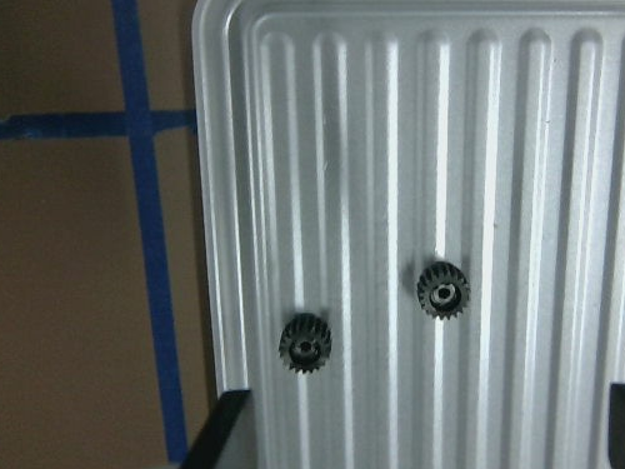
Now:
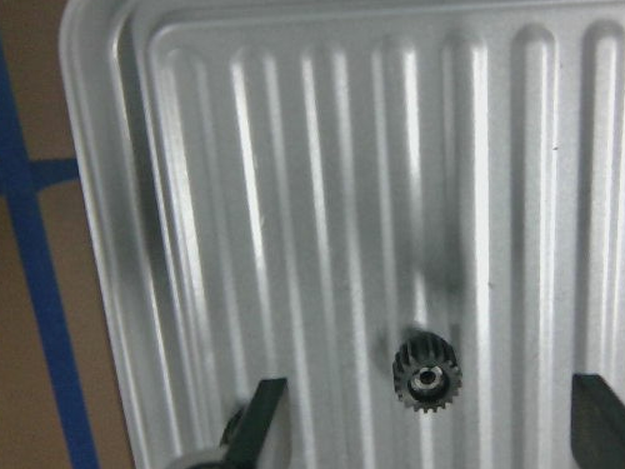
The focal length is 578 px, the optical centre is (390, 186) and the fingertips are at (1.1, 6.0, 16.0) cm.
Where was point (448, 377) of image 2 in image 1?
[460, 292]
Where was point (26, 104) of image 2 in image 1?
[153, 67]
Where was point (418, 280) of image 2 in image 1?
[440, 219]
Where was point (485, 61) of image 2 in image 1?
[499, 54]
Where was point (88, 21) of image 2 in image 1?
[212, 7]
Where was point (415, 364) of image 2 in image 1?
[436, 280]
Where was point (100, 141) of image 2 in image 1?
[211, 98]
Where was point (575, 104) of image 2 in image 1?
[564, 89]
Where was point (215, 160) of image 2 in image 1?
[294, 117]
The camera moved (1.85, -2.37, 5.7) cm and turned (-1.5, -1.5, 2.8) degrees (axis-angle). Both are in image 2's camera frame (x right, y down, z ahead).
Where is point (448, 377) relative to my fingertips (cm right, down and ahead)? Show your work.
Same point in image 1: (460, 292)
Lens distortion: small
Corrected for the turn = (460, 292) rotated by (1.5, 1.5, -2.8) degrees = (480, 273)
Shift in y = 273 - 377 = -104 px
Pixels from centre = 273 - 186 = 87 px
Depth = (focal length * move down - pixels from centre * move ahead) / shift = (578 * (-2.37) - 87 * 5.7) / (-104) = (-1369.86 - 495.9) / (-104) = -1865.76 / (-104) = 17.9 cm
Right of the camera = (x - centre x) * depth / focal length = (448 - 390) * 17.9 / 578 = 1.8 cm
Down from the camera = (y - centre y) * depth / focal length = (377 - 186) * 17.9 / 578 = 5.9 cm
From the fingertips = (right, down, depth) - fingertips = (1.8, 5.9, 17.9) - (1.1, 6.0, 16.0) = (0.7, -0.1, 1.9) cm
If I closed now, would that point be between the fingertips? no
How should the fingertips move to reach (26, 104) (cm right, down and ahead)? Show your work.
Same point in image 1: (153, 67)
Lens distortion: small
Corrected for the turn = (153, 67) rotated by (1.5, 1.5, -2.8) degrees = (163, 64)
Shift in x = 163 - 26 = 137 px
Pixels from centre = 163 - 390 = -227 px
Depth = (focal length * move right - pixels from centre * move ahead) / shift = (578 * 1.85 - (-227) * 5.7) / 137 = (1069.3 - (-1293.9)) / 137 = 2363.2 / 137 = 17.2 cm
Right of the camera = (x - centre x) * depth / focal length = (26 - 390) * 17.2 / 578 = -10.8 cm
Down from the camera = (y - centre y) * depth / focal length = (104 - 186) * 17.2 / 578 = -2.4 cm
From the fingertips = (right, down, depth) - fingertips = (-10.8, -2.4, 17.2) - (1.1, 6.0, 16.0) = (-11.9, -8.4, 1.2) cm
If I closed now, would that point be between the fingertips? no
